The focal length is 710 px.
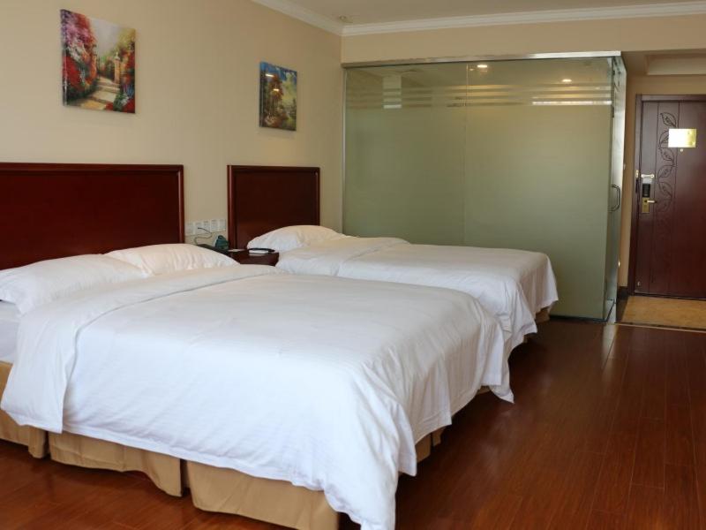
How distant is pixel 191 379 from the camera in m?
2.36

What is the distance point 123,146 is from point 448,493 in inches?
100

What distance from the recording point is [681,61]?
6316 millimetres

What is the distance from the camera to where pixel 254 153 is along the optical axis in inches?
199

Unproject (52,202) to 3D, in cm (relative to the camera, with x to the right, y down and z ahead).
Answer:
(-147, -30, 347)

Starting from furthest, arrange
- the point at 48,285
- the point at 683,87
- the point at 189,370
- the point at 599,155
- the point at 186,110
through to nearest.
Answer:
the point at 683,87, the point at 599,155, the point at 186,110, the point at 48,285, the point at 189,370

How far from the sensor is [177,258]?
12.4 feet

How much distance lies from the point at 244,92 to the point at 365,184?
168cm

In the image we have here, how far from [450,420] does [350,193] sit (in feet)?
12.5

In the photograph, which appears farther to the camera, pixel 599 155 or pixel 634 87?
pixel 634 87

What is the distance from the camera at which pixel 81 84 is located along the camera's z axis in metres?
3.59

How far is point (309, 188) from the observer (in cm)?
579

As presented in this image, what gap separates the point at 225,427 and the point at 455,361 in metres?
1.02

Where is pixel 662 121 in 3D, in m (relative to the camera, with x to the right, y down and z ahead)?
(2.89, -1.34, 6.61)

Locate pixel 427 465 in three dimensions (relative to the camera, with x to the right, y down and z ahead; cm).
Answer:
(30, 82, 289)

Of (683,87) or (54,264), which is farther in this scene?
(683,87)

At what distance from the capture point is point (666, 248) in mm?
6754

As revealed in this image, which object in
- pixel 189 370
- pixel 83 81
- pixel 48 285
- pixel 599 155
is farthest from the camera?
pixel 599 155

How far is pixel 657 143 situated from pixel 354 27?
3.04 metres

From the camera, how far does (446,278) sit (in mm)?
4102

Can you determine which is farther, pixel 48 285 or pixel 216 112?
pixel 216 112

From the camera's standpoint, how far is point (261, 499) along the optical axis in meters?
2.36

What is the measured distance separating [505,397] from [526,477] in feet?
2.08
